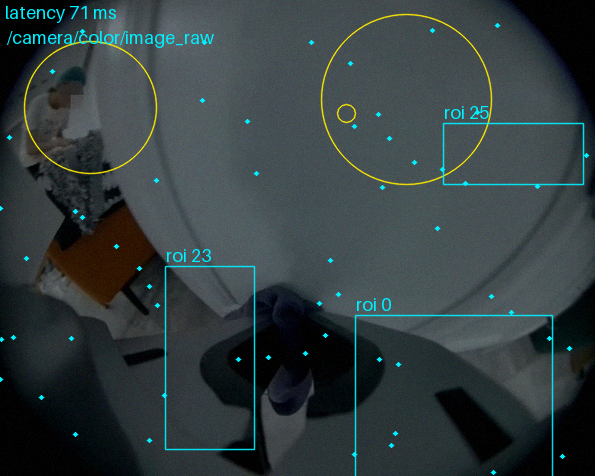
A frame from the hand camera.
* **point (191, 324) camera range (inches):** 14.0
